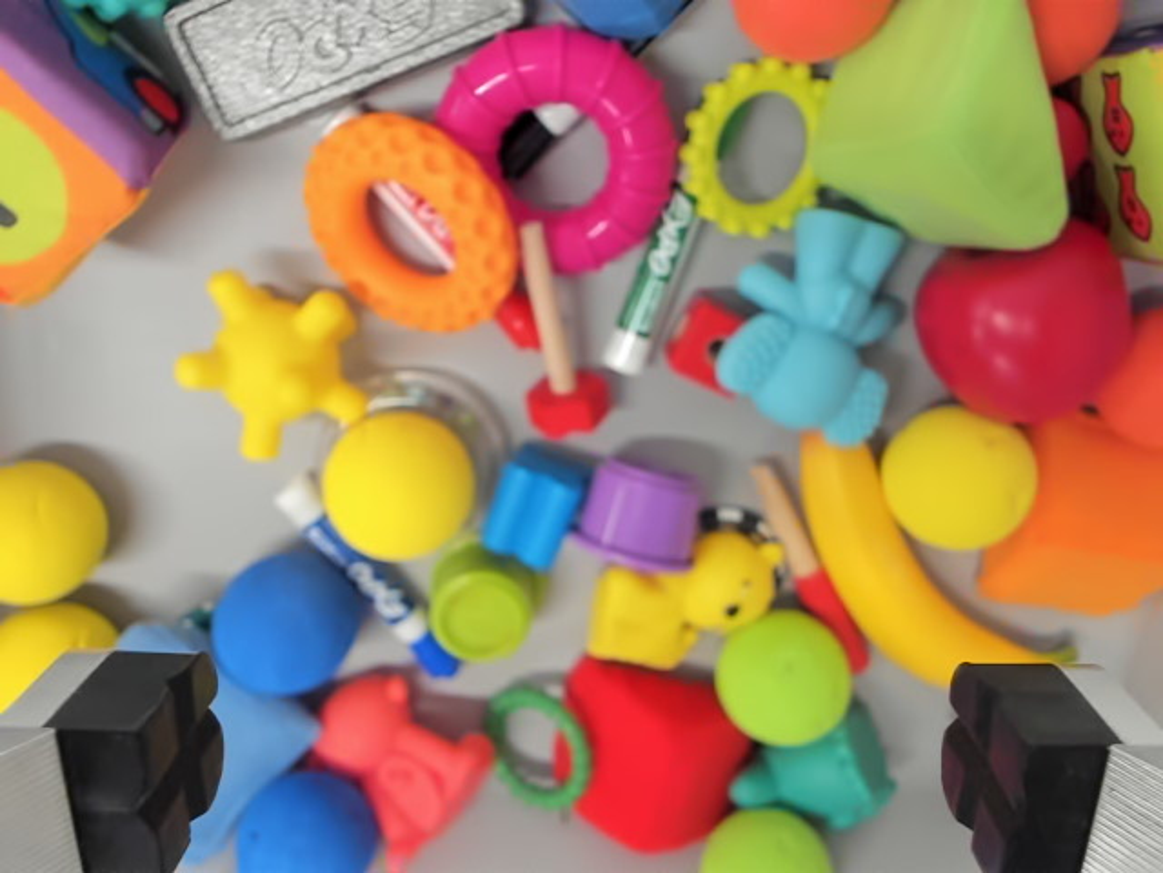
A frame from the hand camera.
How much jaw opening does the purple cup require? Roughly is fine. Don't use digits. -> Five centimetres.
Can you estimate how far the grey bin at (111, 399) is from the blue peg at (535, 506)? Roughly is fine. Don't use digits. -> Nineteen centimetres.
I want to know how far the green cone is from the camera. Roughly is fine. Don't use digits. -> Thirty centimetres.
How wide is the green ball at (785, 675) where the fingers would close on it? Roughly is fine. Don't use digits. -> Six centimetres.
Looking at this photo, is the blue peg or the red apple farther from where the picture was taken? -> The blue peg.
